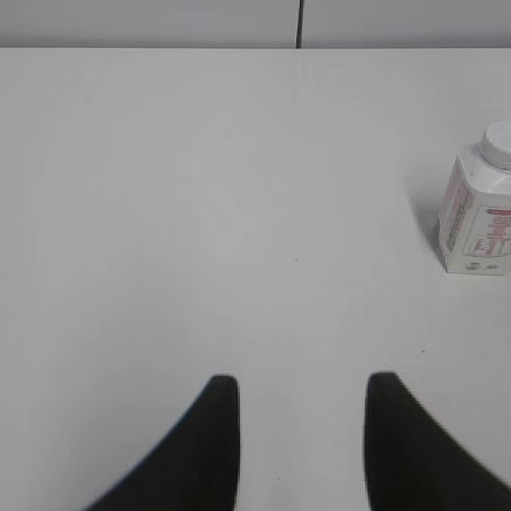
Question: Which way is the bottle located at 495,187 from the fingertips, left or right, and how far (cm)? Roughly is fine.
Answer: right by 13 cm

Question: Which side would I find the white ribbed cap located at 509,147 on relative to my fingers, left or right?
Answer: right

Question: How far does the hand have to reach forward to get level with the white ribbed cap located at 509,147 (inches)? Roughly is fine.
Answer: 10 in

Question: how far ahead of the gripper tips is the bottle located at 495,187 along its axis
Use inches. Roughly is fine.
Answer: 10 in

